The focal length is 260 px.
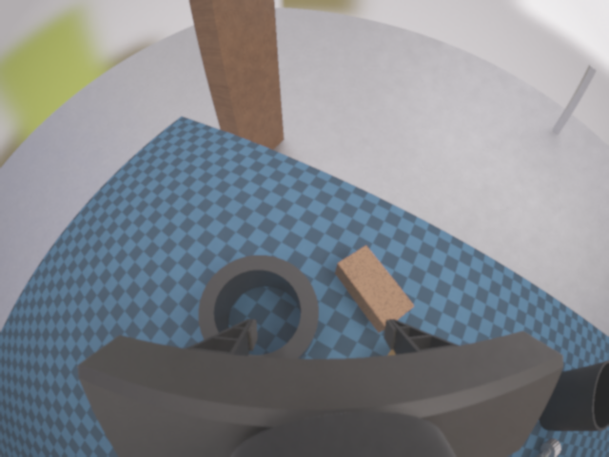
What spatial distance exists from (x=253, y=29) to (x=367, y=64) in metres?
1.71

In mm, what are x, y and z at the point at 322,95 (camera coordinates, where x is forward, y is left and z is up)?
(1719, -128, 967)

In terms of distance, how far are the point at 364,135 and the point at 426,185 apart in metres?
0.48

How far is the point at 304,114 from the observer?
158.4cm

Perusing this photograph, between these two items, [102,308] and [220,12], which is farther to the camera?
[220,12]

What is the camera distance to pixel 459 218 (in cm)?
116.0

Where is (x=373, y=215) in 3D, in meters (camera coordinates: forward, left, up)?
(0.316, -0.086, 0.016)

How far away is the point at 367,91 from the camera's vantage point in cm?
176.7

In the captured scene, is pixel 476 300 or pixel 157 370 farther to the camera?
pixel 476 300

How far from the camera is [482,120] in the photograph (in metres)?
1.67

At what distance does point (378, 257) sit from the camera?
286 millimetres

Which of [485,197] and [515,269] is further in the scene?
[485,197]

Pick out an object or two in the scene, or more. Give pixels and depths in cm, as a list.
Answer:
- box (372, 288): 23.8 cm

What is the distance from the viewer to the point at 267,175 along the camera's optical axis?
1.153 feet

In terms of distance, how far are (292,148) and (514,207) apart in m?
1.39

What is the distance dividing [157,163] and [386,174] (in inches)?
45.84

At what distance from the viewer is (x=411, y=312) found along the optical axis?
25.2cm

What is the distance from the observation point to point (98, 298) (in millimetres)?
254
